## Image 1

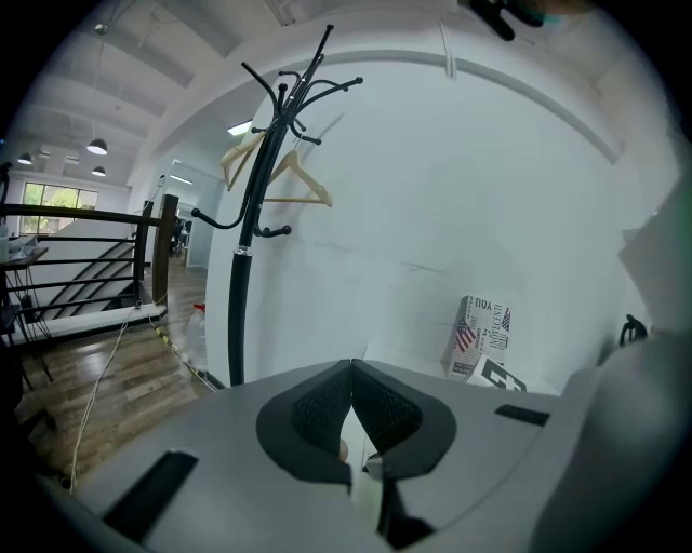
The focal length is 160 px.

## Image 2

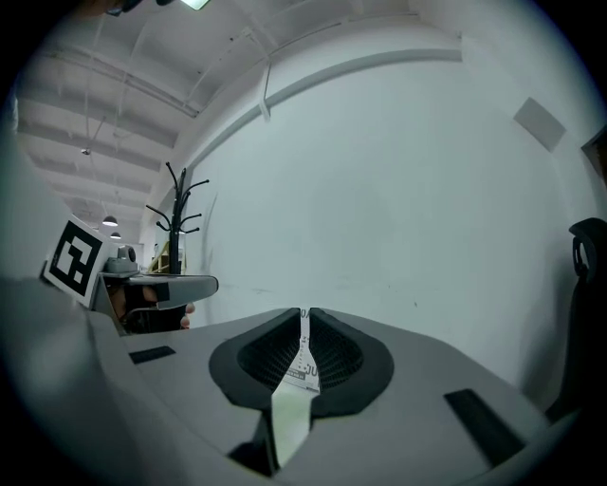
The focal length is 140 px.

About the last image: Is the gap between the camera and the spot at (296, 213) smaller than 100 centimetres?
Yes
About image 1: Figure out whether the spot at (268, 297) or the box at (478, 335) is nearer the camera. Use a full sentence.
Of the two, the box at (478, 335) and the spot at (268, 297), the one nearest the camera is the box at (478, 335).
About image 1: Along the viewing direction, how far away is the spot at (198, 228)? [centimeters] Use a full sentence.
Along the camera's viewing axis, the spot at (198, 228) is 259.5 centimetres out.
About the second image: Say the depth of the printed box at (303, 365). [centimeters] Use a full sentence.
The z-distance from the camera to the printed box at (303, 365) is 35.8 centimetres.
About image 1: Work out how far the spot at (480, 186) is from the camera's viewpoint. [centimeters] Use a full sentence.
The spot at (480, 186) appears at a camera distance of 42.1 centimetres.
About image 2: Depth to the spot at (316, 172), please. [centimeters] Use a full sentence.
The camera's distance to the spot at (316, 172) comes out to 52.1 centimetres.
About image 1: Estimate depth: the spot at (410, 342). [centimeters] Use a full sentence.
The spot at (410, 342) sits 50.0 centimetres from the camera.
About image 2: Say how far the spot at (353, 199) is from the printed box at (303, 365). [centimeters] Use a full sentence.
The spot at (353, 199) and the printed box at (303, 365) sit about 55.2 centimetres from each other.
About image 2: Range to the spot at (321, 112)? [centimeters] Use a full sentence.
The distance between the lens and the spot at (321, 112) is 53.7 centimetres.
